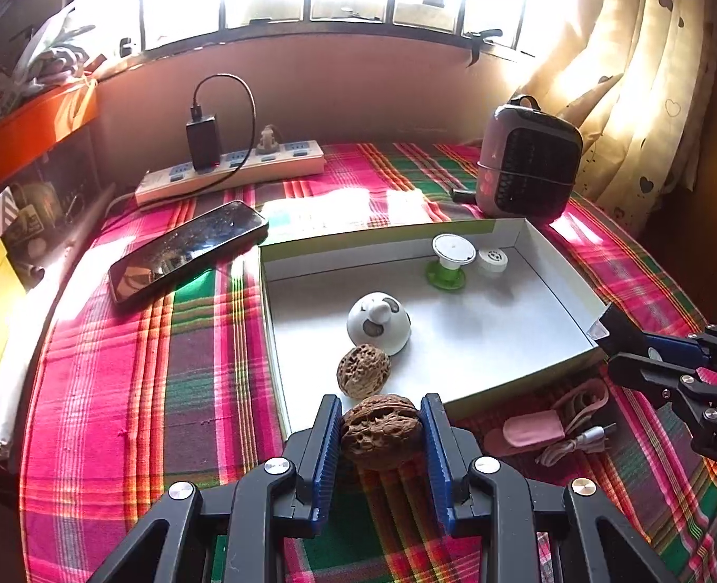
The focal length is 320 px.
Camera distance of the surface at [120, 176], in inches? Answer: The distance from the camera to the surface at [120, 176] is 17.3 in.
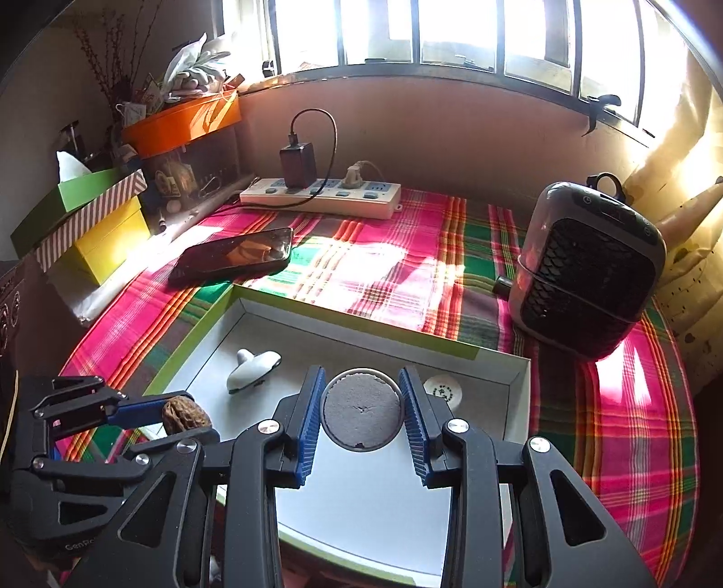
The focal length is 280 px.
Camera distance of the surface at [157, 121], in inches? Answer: The distance from the camera to the surface at [157, 121] is 12.2 in.
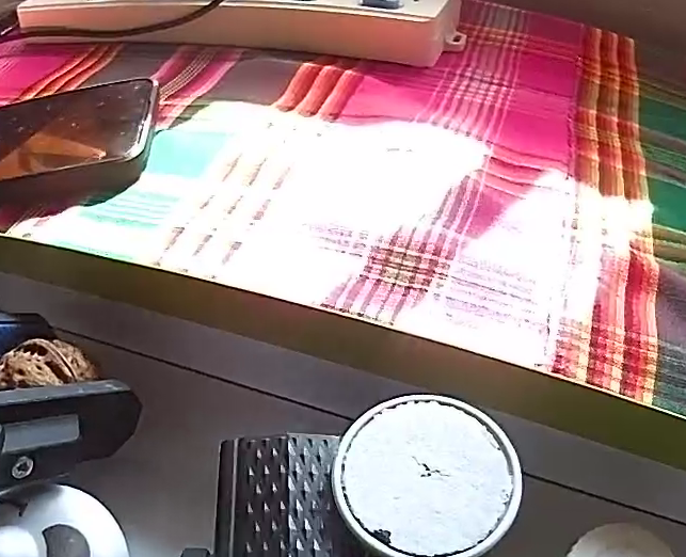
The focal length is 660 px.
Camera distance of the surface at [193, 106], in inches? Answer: The distance from the camera to the surface at [193, 106] is 10.9 in.
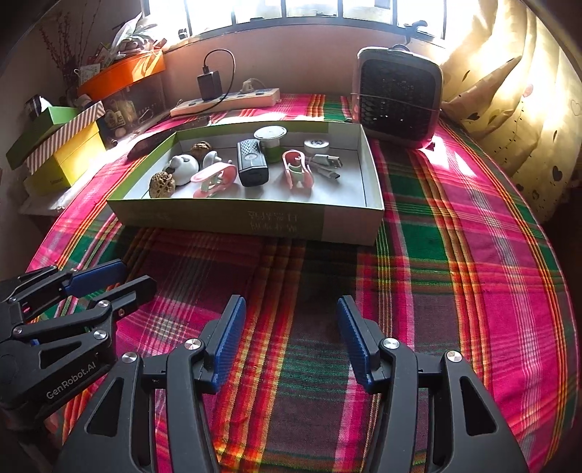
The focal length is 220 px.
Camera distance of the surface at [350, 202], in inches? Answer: The distance from the camera to the surface at [350, 202] is 7.2 in.
